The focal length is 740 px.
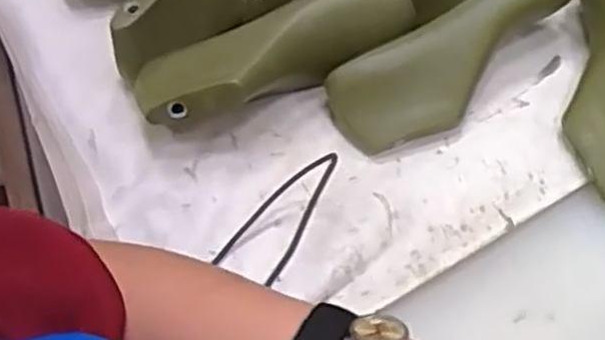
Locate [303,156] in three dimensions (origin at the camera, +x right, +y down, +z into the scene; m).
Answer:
(0.002, -0.013, 0.702)

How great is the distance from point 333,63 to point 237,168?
135mm

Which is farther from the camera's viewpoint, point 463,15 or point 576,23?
point 576,23

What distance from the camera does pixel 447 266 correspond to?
0.616 metres

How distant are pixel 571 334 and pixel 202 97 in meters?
0.369

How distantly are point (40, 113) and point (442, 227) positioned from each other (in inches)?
16.19

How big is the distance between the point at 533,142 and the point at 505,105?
51 mm

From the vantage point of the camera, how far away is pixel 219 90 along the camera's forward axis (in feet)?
2.115

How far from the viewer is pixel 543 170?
25.94 inches

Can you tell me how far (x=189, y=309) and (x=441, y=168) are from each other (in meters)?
0.350

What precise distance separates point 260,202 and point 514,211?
0.226 meters

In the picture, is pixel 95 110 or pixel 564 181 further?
pixel 95 110

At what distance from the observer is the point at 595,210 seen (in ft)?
2.070

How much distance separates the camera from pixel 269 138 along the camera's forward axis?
2.324 feet

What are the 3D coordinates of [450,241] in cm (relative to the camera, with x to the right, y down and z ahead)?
(12.8, 6.2, 62.9)

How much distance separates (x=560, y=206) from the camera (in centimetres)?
63.5

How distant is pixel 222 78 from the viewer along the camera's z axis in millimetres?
644

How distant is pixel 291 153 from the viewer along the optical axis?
2.305ft

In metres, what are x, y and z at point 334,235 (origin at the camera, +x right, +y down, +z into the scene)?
(0.028, 0.057, 0.639)

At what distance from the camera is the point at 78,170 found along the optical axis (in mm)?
742

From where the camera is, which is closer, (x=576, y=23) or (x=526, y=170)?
(x=526, y=170)
